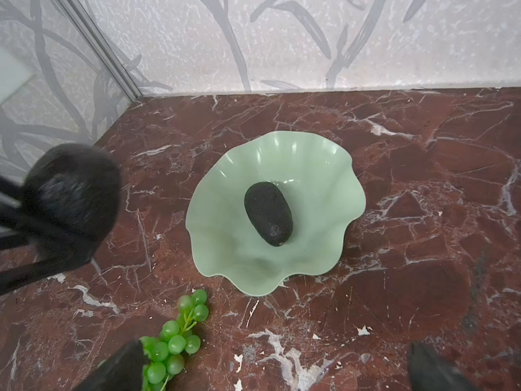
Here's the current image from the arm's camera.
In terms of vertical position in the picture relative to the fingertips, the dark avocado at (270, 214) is further up.
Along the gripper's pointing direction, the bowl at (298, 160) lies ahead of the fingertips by 12 inches.
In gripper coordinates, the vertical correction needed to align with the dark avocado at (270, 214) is 3 inches down.
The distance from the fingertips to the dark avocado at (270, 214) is 9 inches.
